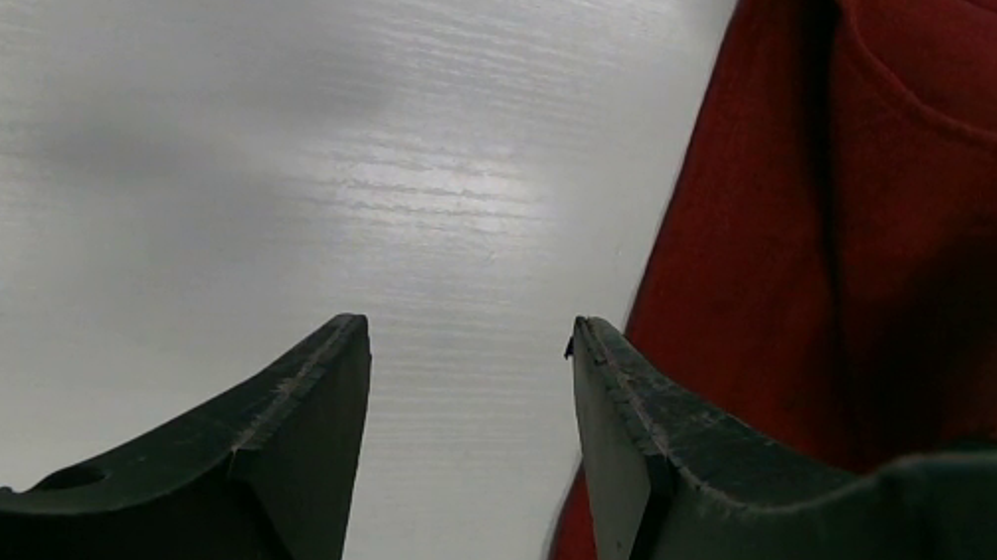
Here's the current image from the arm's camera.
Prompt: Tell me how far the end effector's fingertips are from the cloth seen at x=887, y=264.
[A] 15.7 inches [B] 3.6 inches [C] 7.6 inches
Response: C

